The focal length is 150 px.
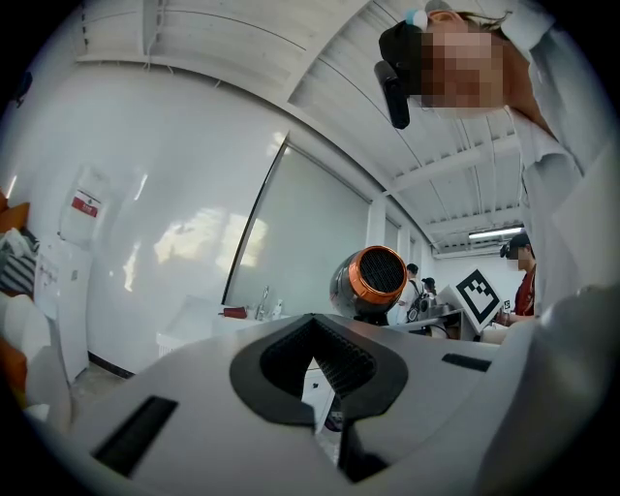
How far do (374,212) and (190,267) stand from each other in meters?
2.497

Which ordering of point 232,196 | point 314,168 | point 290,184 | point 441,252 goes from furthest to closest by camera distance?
1. point 441,252
2. point 314,168
3. point 290,184
4. point 232,196

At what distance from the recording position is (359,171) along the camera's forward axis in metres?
2.041

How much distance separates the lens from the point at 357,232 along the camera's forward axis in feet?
6.771

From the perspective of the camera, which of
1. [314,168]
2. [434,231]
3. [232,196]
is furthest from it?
[434,231]

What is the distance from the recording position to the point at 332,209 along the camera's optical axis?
72.87 inches

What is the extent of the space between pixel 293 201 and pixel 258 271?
82.2 centimetres

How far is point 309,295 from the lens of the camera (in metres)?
1.444

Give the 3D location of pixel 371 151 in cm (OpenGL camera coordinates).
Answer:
(92.8, 139.9, -185.3)

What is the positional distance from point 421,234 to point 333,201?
9.644 ft

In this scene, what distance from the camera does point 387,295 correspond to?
0.140 metres

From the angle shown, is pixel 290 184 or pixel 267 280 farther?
pixel 290 184

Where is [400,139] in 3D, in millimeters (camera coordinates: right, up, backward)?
(1252, 1463, -1542)

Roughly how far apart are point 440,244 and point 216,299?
5263mm

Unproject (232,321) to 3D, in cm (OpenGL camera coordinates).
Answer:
(-48.1, -47.3, -80.1)

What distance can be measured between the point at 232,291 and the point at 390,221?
2.929 meters

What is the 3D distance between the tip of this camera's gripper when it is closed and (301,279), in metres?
1.349

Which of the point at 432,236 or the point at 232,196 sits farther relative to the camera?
the point at 432,236

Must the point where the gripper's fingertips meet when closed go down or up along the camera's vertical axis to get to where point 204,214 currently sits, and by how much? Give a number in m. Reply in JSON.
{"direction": "up", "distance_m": 0.280}

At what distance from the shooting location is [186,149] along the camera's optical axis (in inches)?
33.96

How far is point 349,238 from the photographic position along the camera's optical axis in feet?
6.334

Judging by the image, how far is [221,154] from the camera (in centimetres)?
102.7

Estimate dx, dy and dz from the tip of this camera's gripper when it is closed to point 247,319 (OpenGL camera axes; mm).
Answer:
(-415, -435, -767)

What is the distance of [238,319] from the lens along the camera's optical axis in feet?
2.757

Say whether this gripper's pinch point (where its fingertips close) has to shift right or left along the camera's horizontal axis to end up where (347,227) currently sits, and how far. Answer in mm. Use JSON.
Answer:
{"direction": "right", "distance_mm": 518}

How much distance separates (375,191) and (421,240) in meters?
2.120

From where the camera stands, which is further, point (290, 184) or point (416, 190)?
point (416, 190)
